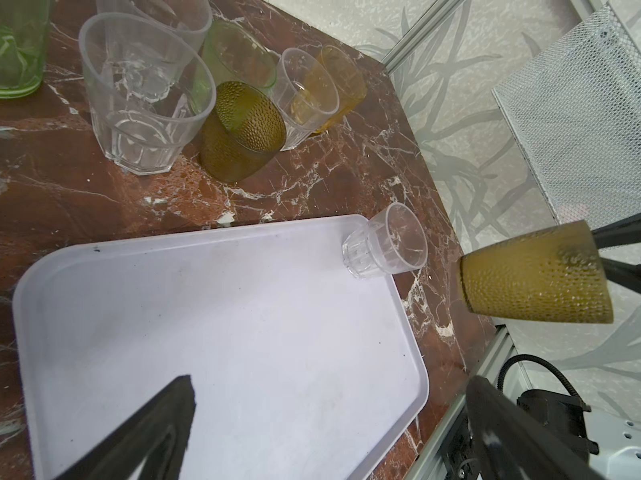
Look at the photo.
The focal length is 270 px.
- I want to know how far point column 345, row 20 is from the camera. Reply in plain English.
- Its depth is about 60 cm.
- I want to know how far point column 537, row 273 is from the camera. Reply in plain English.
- Its depth is about 21 cm.
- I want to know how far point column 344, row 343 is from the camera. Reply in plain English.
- Its depth is about 33 cm.
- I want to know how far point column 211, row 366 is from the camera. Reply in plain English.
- Its depth is about 24 cm.
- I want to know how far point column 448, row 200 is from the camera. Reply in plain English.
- Its depth is about 71 cm.
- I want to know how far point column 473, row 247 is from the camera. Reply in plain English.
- Its depth is about 69 cm.
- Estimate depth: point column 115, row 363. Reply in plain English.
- That's 20 cm.
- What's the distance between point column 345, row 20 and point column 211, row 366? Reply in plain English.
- approx 69 cm
